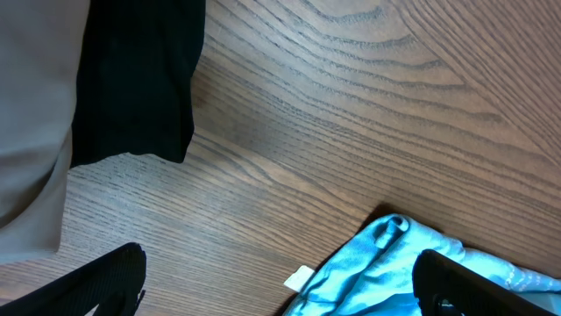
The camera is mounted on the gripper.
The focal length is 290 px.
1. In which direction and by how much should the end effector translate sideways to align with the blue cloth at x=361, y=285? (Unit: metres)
Right 0.071 m.
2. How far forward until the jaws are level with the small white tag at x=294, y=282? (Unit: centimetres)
11.0 cm.
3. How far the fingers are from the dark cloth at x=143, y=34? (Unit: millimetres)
93 mm.
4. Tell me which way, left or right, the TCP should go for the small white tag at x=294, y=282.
Right.
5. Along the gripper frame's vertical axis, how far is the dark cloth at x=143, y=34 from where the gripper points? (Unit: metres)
Up 0.067 m.
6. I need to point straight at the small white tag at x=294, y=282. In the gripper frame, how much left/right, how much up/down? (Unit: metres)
Right 0.013 m, down 0.140 m.
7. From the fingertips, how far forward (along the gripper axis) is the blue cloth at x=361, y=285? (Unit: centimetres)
10.6 cm.
